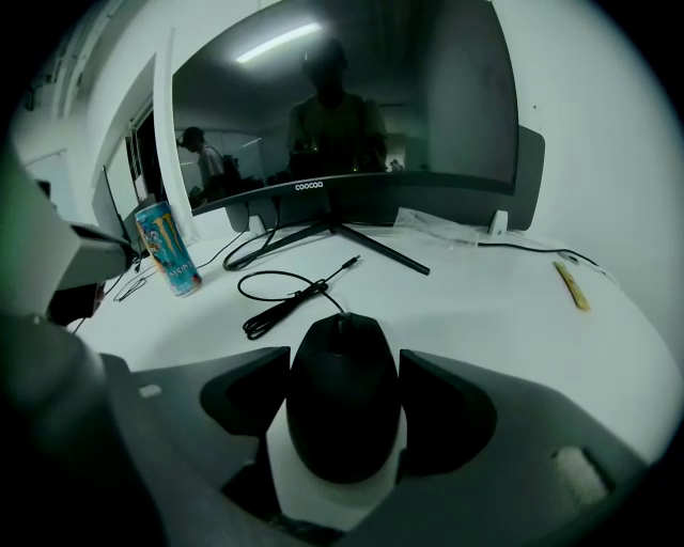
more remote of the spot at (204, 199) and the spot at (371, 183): The spot at (204, 199).
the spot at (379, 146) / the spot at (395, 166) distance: 3 cm.
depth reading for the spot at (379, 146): 17 cm.
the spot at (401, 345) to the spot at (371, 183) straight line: 20 cm.
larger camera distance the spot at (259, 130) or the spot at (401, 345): The spot at (259, 130).
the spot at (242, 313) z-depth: 16 cm.
